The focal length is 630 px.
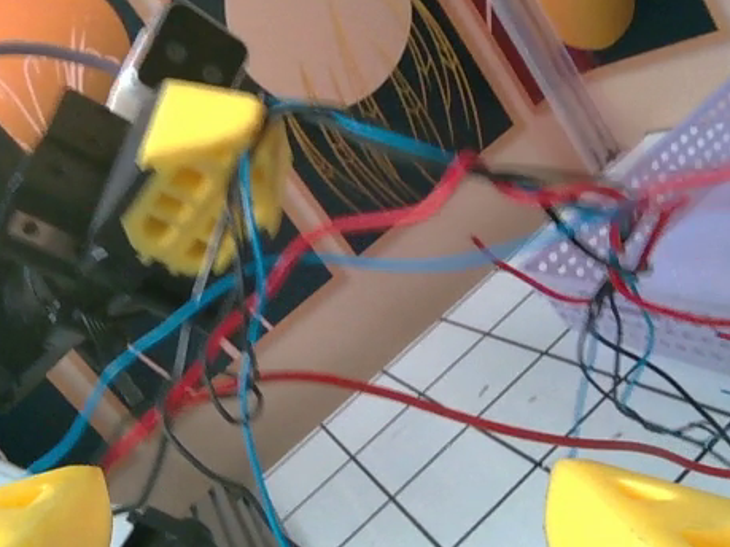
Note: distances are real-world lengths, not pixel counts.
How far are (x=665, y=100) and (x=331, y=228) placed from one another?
46.4 centimetres

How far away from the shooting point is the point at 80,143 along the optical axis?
22.6 cm

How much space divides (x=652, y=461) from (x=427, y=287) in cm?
46.4

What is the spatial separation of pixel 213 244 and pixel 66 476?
130 millimetres

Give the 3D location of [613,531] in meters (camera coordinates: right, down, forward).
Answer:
(0.029, 0.031, 0.077)

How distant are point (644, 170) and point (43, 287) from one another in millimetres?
580

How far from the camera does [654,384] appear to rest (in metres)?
0.506

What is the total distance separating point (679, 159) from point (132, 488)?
72.4 cm

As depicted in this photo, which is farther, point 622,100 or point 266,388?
point 622,100

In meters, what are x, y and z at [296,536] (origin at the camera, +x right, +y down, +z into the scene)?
(-0.067, 0.256, 0.611)

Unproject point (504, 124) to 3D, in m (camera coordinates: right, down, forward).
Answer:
(0.200, -0.215, 0.921)

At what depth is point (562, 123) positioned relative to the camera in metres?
0.953

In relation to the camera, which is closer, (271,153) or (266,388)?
(271,153)

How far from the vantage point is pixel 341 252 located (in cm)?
83.9

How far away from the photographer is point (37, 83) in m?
0.679

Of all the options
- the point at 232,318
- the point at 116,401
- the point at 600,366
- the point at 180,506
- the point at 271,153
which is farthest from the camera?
the point at 180,506

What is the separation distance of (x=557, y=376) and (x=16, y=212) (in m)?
0.486

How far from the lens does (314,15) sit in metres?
0.800

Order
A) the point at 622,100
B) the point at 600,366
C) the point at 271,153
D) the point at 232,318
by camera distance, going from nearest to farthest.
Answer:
the point at 271,153
the point at 232,318
the point at 600,366
the point at 622,100

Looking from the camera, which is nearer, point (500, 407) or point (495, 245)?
point (500, 407)

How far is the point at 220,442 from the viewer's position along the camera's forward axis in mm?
793

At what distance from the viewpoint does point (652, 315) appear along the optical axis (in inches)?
18.83

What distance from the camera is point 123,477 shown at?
0.753 m
